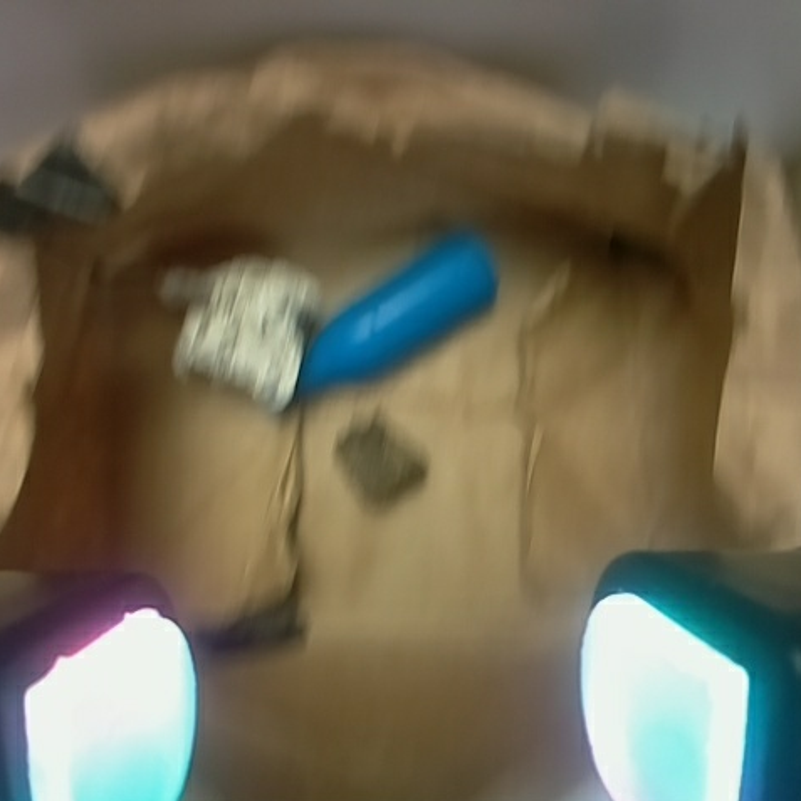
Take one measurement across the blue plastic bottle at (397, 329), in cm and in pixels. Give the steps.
Physical size ≈ 3.2 cm
Edges: (373, 291), (414, 355)
Size in pixels = √((414 − 373)² + (355 − 291)²) = 76 px
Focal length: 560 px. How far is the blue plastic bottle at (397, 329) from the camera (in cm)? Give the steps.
Distance from the camera = focal length × physical size / size in pixels = 560 × 3.2 / 76 = 23.6 cm
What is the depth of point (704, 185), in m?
0.15
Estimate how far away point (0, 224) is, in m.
0.15
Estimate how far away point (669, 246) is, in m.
0.19
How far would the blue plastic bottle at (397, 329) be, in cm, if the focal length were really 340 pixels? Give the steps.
Distance from the camera = focal length × physical size / size in pixels = 340 × 3.2 / 76 = 14.3 cm
